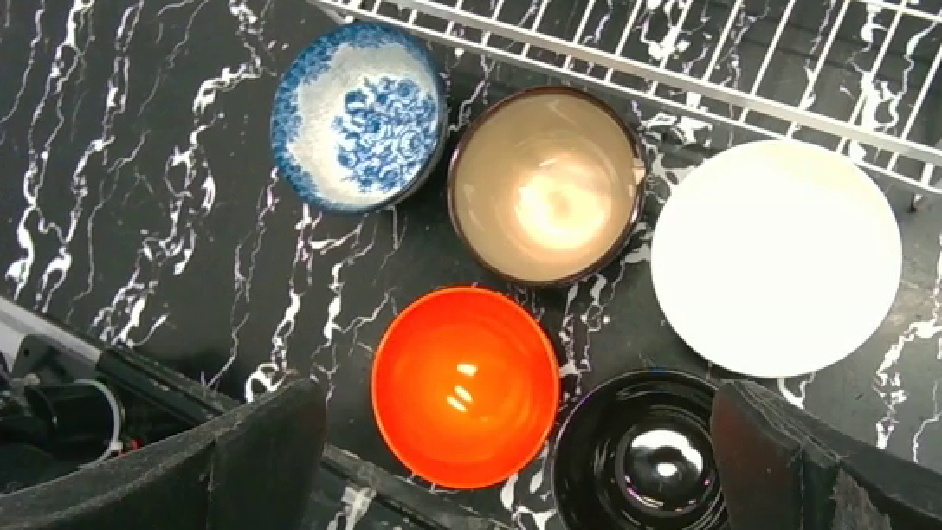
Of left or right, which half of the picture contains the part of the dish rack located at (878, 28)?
Right
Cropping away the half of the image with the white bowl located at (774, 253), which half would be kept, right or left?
Left
